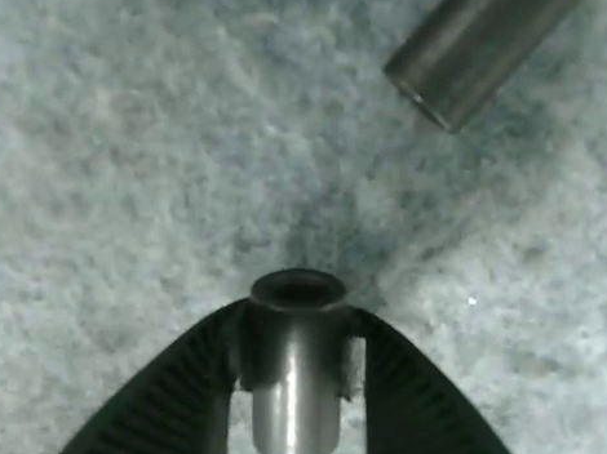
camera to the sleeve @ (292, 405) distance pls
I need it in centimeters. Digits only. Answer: 10.7
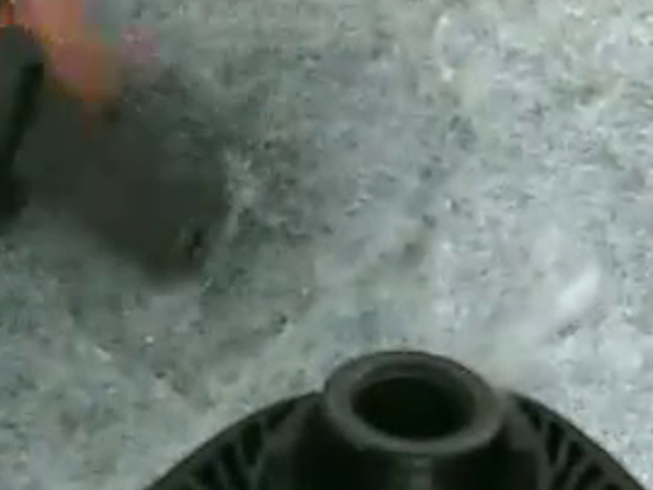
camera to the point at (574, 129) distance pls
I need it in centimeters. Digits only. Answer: 21.0
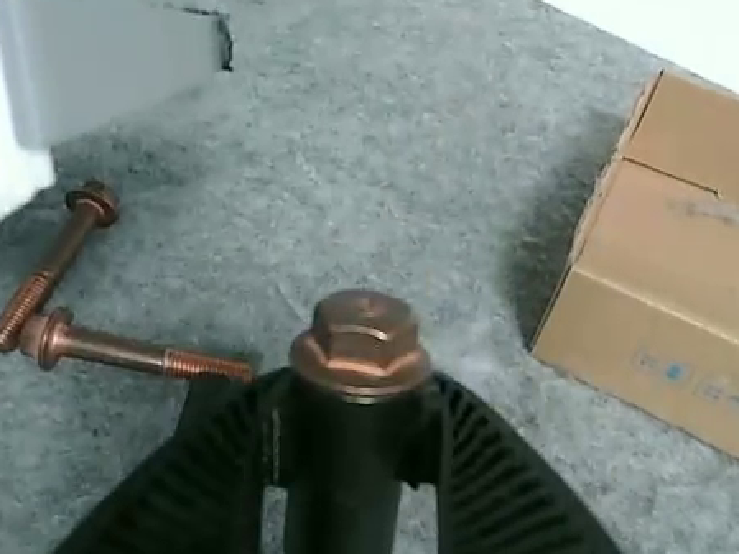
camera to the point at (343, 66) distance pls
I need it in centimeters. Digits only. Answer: 40.7
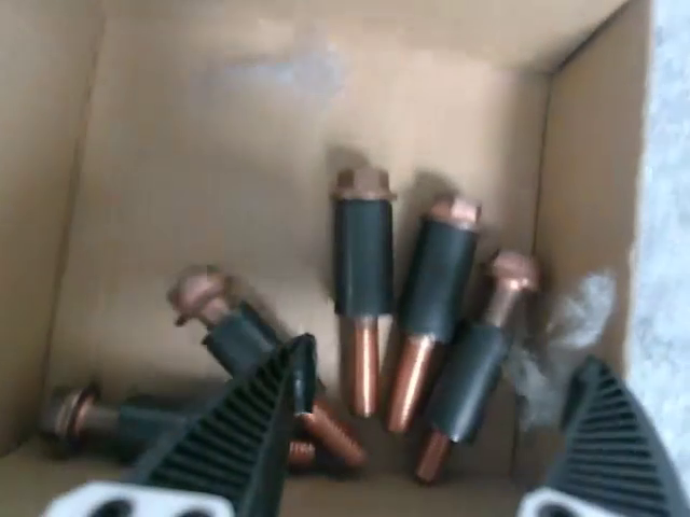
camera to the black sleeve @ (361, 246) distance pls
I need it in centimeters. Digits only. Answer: 14.3
